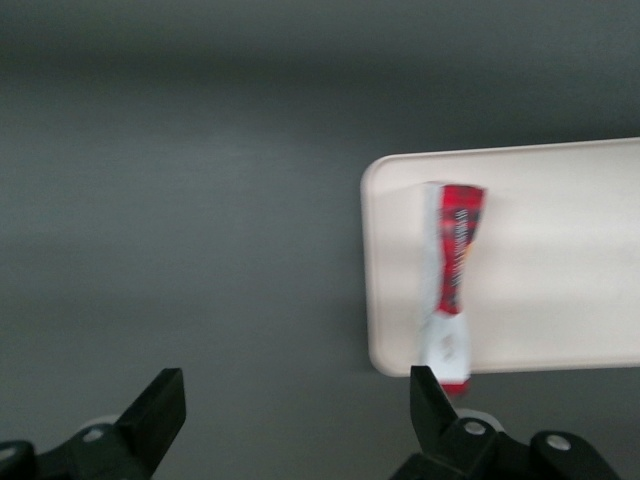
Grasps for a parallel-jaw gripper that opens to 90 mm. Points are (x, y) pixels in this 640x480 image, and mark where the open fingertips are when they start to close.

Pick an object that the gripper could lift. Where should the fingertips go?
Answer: [[426, 248], [472, 254]]

